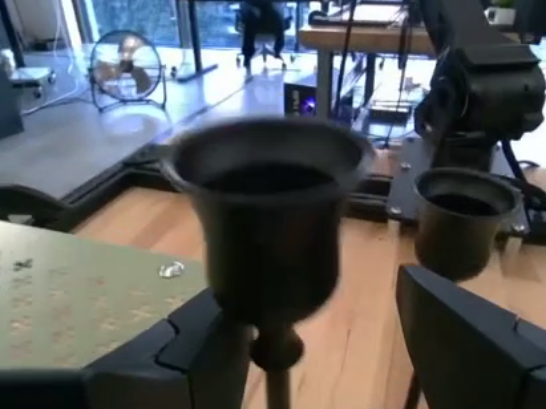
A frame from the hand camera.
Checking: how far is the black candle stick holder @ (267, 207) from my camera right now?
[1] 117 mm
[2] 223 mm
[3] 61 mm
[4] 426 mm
[3]
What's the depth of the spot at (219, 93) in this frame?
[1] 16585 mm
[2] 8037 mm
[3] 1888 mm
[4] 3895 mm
[4]
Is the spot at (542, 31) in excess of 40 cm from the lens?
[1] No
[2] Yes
[1]
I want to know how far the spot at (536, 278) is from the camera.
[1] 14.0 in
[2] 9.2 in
[1]
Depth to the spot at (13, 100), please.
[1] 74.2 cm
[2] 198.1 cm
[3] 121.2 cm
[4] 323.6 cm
[4]
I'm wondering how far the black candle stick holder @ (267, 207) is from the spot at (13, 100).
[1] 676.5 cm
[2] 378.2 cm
[2]
